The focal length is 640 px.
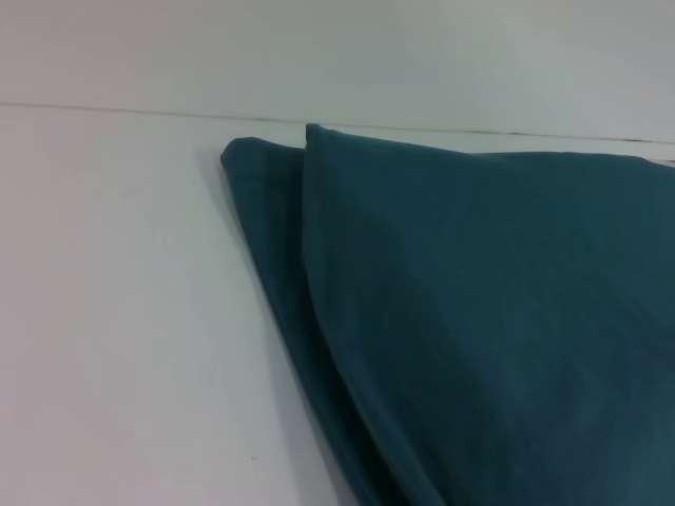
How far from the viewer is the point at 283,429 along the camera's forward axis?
0.726ft

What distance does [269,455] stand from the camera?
0.213 metres

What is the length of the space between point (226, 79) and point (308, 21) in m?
0.107

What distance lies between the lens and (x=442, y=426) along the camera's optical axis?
0.768 feet

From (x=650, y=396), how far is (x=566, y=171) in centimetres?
15.6

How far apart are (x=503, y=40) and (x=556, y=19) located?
0.108 m

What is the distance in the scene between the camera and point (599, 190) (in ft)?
1.258

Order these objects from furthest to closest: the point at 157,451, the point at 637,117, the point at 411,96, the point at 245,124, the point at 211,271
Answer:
1. the point at 637,117
2. the point at 411,96
3. the point at 245,124
4. the point at 211,271
5. the point at 157,451

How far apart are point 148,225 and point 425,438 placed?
0.454 feet

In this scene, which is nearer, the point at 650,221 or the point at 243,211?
the point at 243,211

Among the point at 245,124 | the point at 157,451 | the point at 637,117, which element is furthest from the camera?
the point at 637,117

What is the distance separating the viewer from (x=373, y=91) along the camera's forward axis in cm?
39.7

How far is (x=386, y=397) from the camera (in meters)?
0.236

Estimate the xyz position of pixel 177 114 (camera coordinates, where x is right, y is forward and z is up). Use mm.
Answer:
(-76, 321, 71)

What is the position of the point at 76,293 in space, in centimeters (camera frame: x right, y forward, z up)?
(-9.1, 23.2, -1.3)

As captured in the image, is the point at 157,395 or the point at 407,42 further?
the point at 407,42

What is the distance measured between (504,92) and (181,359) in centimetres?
32.5

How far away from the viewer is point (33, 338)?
0.705ft

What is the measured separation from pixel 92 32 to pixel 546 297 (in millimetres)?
270

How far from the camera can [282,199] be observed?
298 mm

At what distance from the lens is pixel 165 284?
0.247 meters

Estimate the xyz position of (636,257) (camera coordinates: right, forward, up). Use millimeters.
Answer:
(164, 348, 0)

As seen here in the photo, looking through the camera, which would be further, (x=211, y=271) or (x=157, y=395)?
(x=211, y=271)
